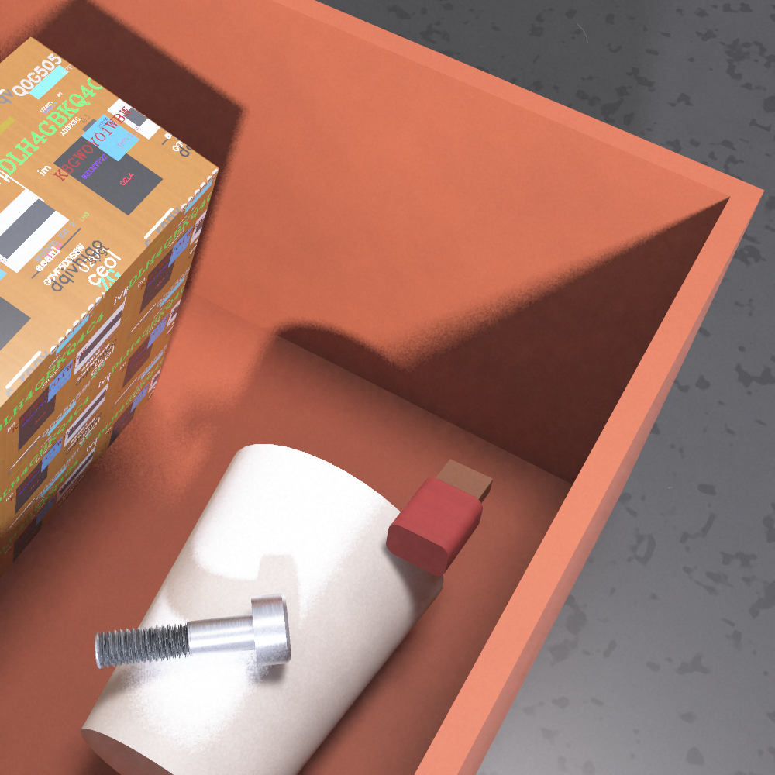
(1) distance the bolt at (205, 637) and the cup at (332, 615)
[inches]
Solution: I'd say 1.6 inches.
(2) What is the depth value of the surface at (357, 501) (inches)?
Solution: Its depth is about 13.6 inches.
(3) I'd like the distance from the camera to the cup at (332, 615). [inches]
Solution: About 13.1 inches.
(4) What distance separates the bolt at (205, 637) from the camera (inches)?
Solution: 12.2 inches, roughly.
